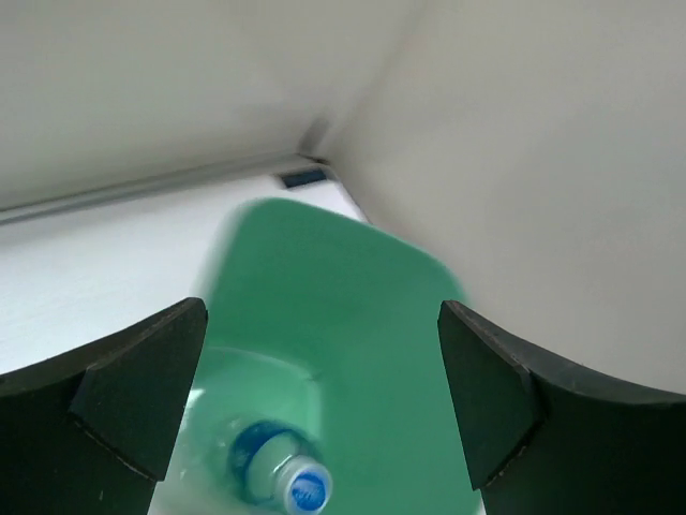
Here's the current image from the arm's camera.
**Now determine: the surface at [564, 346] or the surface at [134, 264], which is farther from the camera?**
surface at [564, 346]

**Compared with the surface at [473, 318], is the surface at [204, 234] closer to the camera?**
No

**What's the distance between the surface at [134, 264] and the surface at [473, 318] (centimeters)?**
46.0

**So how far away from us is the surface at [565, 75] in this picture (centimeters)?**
47.1

